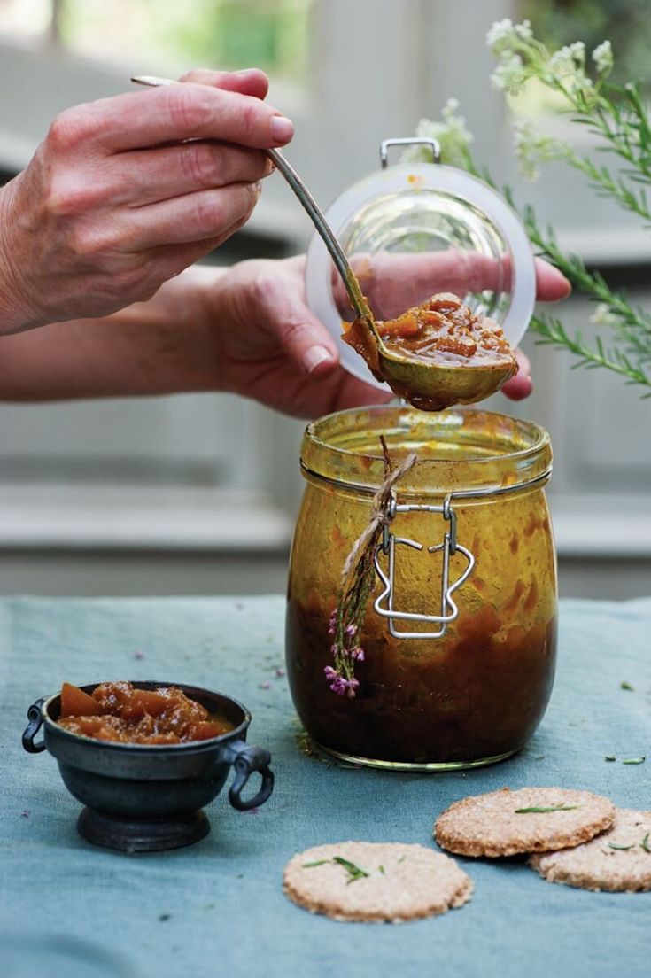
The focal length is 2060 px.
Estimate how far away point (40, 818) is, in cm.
78.4
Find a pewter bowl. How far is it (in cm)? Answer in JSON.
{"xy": [151, 774], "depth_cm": 73.4}
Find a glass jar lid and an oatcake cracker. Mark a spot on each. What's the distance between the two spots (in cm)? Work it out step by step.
Glass jar lid: at (423, 251), depth ≈ 95.7 cm
Oatcake cracker: at (375, 881), depth ≈ 72.4 cm
Offset across the image ≈ 25.1 cm
Depth offset = 95.7 − 72.4 = 23.3 cm
Total distance = √(offset across the image² + depth offset²) = √(25.1² + 23.3²) = 34.2 cm
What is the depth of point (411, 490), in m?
0.803
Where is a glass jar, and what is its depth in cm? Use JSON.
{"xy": [492, 602], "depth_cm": 81.2}
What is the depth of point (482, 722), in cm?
82.0
